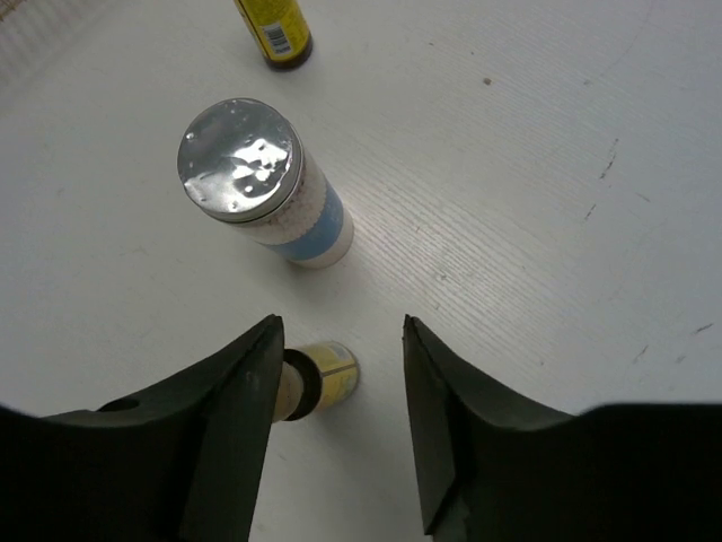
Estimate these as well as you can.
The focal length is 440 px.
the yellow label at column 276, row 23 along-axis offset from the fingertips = 10 inches.
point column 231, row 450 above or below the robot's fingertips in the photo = Below.
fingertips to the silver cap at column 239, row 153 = 4 inches.
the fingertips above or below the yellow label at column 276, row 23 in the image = Below.
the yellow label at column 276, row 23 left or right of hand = Left.
